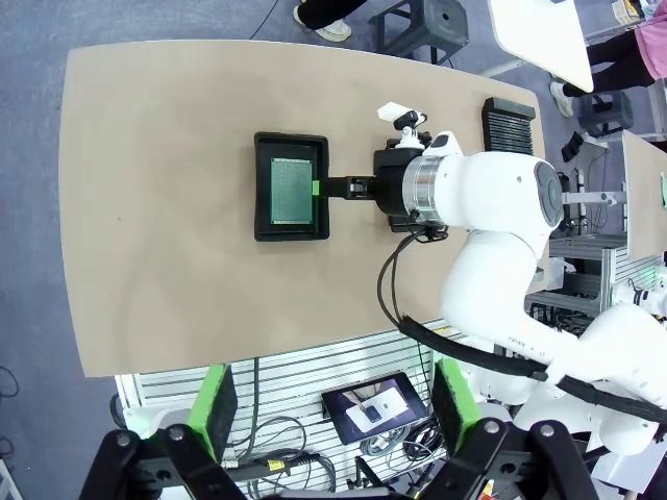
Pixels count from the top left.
Compute the norm of the vector from the spot at pixel column 377, row 338 to the spot at pixel column 570, row 261. Use m. Just the number.
1.821
Compute the norm of the vector from the spot at pixel column 81, row 260 to the tray located at column 262, row 188. Use m. Just the number.
0.346
Compute the norm of the vector from the spot at pixel column 422, row 31 to the spot at pixel column 215, row 335. Use m. Just the number.
1.425
Compute the norm of the vector from the spot at pixel column 328, row 408 to the spot at pixel column 427, row 317. Use m. Just the number.
0.322
What distance is the tray located at column 262, row 188 from the camera at in m? Just the number.
0.652
Camera distance of the spot at pixel column 422, row 31 in m? Just the number.
1.358
What's the distance to the spot at pixel column 215, row 335 from the camera position in m? Just the number.
0.644
How much extra distance from the camera does the spot at pixel column 427, row 317 have compared with the spot at pixel column 81, row 260 in m? Just the number.
0.293
